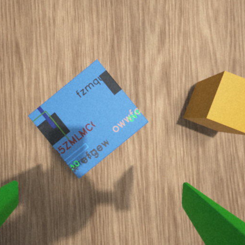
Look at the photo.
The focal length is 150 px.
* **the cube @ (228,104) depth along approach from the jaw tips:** 2 inches
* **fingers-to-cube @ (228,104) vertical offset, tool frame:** up by 2 inches
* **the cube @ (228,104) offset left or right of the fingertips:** right by 5 inches
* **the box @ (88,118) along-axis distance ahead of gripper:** 3 inches
